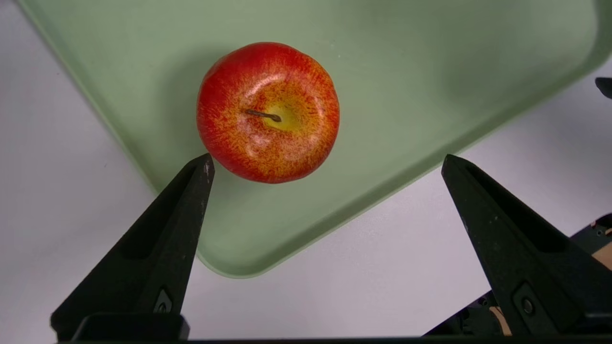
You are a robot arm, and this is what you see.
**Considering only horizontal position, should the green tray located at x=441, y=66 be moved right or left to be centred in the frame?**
left

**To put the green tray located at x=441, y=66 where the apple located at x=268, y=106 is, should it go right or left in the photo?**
left

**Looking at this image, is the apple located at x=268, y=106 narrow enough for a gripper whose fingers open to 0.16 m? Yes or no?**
yes

